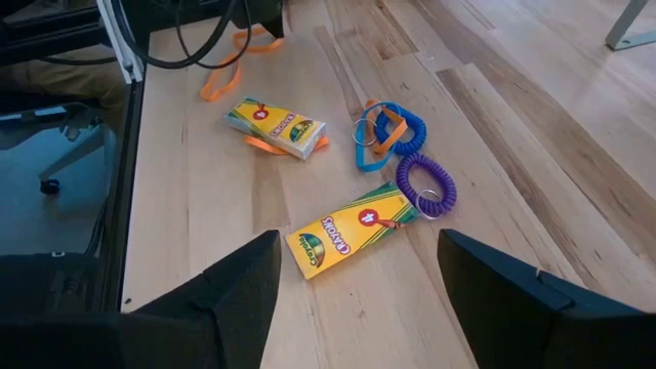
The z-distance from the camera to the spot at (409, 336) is 21.2 cm.
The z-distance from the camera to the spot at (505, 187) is 26.7 cm.
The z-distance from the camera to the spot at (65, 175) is 141.2 cm.
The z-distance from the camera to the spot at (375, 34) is 40.3 cm.
